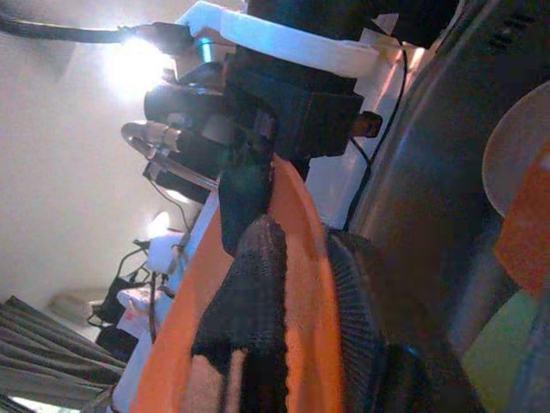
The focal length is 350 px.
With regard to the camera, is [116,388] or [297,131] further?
[116,388]

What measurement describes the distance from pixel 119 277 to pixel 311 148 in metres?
0.61

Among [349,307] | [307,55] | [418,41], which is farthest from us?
[418,41]

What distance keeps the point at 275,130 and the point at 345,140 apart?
33mm

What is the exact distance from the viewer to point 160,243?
1.766 feet

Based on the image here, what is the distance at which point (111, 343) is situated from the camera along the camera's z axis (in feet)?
2.03

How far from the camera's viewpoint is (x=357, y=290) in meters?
0.07

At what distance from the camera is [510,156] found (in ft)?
1.31

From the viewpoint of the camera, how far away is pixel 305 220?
0.10 m

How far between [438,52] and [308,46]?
429 millimetres

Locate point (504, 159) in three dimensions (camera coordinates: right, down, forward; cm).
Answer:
(26.7, -5.6, 40.4)

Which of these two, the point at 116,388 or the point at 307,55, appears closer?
the point at 307,55

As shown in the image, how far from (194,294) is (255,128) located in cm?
15.3

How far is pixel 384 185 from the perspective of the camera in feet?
1.68

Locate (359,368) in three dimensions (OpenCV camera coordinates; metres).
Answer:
(0.015, 0.029, 0.062)

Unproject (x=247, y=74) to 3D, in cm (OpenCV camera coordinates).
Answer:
(-1.2, -5.5, 14.5)

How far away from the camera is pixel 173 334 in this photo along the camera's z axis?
0.25 m

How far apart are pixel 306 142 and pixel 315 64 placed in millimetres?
31

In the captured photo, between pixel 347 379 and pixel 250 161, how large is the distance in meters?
0.10

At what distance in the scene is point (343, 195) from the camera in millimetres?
604

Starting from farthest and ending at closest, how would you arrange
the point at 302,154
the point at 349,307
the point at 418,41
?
the point at 418,41, the point at 302,154, the point at 349,307

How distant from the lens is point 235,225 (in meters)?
0.18

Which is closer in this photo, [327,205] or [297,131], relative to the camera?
[297,131]
